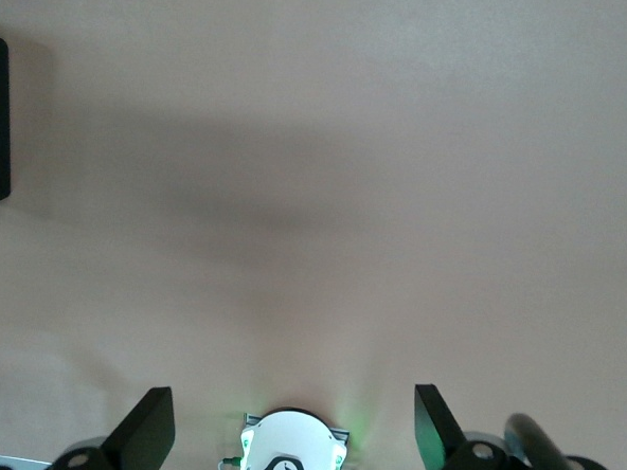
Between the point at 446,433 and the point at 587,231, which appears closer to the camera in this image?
the point at 446,433

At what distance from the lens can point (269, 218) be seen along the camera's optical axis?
1.919ft

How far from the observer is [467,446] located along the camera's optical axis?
113mm

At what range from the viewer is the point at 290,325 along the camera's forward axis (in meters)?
0.644

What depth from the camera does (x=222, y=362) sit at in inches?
27.08

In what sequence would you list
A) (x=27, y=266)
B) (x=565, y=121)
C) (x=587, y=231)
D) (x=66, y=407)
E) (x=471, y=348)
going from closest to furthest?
(x=565, y=121)
(x=587, y=231)
(x=471, y=348)
(x=27, y=266)
(x=66, y=407)

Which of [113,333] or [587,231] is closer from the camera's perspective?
[587,231]

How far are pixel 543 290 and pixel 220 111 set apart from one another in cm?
50.9

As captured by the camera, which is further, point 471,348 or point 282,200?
point 471,348

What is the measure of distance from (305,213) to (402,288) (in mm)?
180

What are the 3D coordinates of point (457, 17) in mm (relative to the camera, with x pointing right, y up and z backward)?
(165, 250, -468)

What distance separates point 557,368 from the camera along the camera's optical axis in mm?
611

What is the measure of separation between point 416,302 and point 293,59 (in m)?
0.373

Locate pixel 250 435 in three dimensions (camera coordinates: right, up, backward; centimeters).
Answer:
(-11.0, -35.1, -70.8)

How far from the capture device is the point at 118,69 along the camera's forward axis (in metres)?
0.538

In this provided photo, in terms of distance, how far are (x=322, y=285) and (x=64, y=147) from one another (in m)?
0.419

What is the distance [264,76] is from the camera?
1.698 ft

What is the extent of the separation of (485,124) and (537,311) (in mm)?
284

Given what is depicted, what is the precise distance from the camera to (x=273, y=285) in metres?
0.622

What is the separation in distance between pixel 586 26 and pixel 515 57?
78mm

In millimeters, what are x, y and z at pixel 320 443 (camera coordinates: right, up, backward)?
(12, -347, -674)

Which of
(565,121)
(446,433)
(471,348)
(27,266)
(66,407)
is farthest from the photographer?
(66,407)

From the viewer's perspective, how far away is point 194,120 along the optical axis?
21.58 inches
